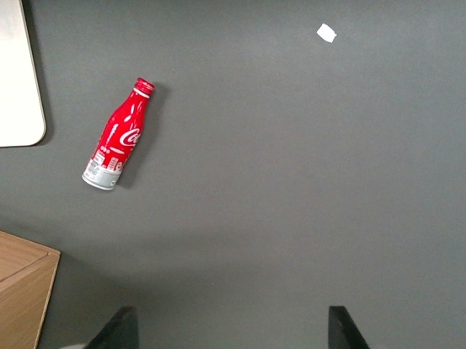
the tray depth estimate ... 52.7 centimeters
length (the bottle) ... 19.0 centimeters
